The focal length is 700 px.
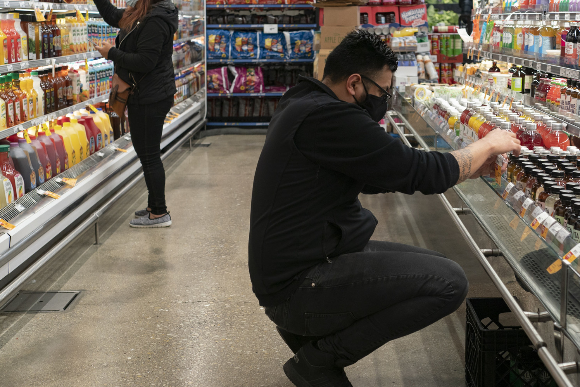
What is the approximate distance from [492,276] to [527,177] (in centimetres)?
40

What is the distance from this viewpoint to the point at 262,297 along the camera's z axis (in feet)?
8.27

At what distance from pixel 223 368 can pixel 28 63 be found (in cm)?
208

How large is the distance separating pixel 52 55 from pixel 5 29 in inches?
22.9

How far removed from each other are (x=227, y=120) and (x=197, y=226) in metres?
4.85

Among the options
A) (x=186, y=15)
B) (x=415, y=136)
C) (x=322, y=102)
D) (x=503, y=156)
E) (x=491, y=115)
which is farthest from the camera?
(x=186, y=15)

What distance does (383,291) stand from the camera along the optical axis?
2.39 meters

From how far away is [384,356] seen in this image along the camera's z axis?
10.2 feet

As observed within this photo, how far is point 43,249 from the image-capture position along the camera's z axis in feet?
12.5

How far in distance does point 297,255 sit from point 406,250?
0.52m

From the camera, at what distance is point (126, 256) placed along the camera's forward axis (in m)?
4.45

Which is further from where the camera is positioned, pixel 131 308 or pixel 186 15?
pixel 186 15

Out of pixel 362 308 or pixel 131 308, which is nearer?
pixel 362 308

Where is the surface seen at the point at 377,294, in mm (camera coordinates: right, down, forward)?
(298, 346, 2395)

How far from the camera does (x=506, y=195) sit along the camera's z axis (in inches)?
107

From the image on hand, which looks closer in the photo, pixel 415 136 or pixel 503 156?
pixel 503 156

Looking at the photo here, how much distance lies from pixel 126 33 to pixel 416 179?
3.04 metres

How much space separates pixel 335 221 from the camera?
244 cm

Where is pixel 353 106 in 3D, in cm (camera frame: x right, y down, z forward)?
(21, -29, 232)

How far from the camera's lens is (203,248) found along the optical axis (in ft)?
15.1

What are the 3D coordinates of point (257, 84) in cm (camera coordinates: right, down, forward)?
(-44, -147, 938)

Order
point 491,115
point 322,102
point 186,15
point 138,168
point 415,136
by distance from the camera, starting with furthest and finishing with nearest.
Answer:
point 186,15 > point 138,168 > point 415,136 > point 491,115 > point 322,102

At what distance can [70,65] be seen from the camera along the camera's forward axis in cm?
493
